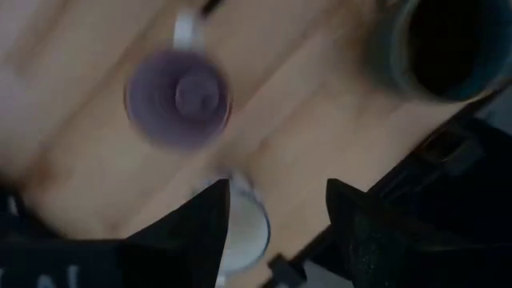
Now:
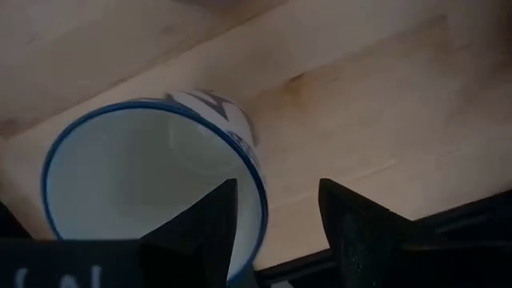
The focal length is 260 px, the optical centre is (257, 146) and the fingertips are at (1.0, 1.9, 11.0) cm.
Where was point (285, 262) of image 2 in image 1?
[296, 254]
